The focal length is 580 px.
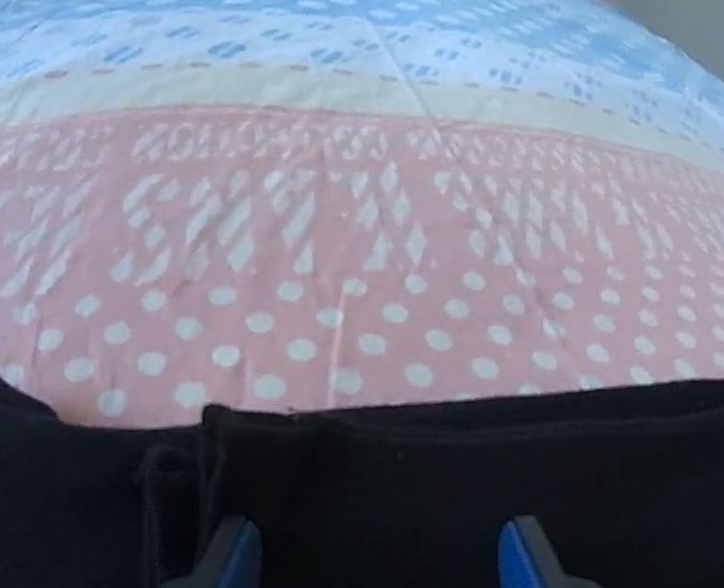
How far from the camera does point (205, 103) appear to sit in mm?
318

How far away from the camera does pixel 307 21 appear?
0.483 metres

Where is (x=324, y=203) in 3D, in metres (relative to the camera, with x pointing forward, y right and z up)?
(0.260, -0.017, 0.041)

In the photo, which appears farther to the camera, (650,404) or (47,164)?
(47,164)

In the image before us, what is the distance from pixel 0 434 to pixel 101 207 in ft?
0.442

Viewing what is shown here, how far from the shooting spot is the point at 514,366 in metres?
0.200

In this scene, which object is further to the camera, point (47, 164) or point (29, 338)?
point (47, 164)

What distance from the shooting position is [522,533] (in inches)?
3.89

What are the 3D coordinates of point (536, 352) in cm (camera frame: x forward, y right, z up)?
(20.7, 6.5, -2.1)

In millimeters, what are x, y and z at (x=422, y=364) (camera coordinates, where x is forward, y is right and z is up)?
(194, 20, -24)

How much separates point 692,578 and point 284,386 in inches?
5.30

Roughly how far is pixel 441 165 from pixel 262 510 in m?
0.227

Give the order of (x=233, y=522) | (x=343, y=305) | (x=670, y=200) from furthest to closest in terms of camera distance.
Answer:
(x=670, y=200) → (x=343, y=305) → (x=233, y=522)

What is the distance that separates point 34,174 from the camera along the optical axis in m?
0.247

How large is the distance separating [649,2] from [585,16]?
4.105 ft

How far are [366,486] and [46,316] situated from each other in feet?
0.435

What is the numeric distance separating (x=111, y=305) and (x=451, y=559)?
0.471 feet

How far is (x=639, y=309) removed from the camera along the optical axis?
234mm

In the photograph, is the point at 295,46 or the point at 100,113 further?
the point at 295,46

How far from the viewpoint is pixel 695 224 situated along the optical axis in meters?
0.314

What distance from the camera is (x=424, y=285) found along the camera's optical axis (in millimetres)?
226

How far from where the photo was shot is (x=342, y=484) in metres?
0.127

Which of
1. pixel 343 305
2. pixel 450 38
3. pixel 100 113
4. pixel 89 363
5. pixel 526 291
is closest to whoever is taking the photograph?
pixel 89 363
